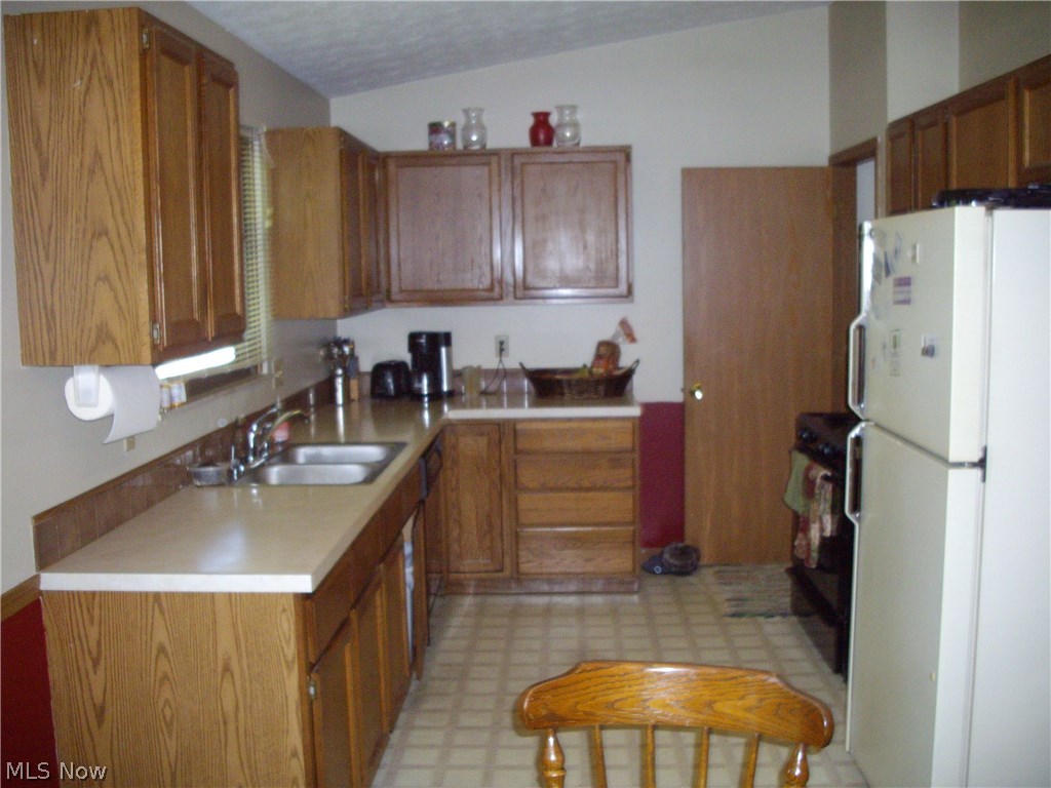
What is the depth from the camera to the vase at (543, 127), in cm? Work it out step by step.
Edges: (541, 110), (541, 147)
Actual size across the view ≈ 18.3 cm
Apparent size = 147 - 110 = 37 px
Focal length ≈ 1120 px
Distance from the camera = focal length · actual size / apparent size = 1120 · 18.3 / 37 = 553.9 cm
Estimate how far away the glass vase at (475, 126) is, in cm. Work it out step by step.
Edges: (473, 107), (473, 150)
Actual size across the view ≈ 21.4 cm
Apparent size = 150 - 107 = 43 px
Distance from the camera = focal length · actual size / apparent size = 1120 · 21.4 / 43 = 557.4 cm
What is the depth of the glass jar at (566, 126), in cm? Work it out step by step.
Edges: (568, 104), (568, 148)
Actual size across the view ≈ 21.5 cm
Apparent size = 148 - 104 = 44 px
Distance from the camera = focal length · actual size / apparent size = 1120 · 21.5 / 44 = 547.3 cm
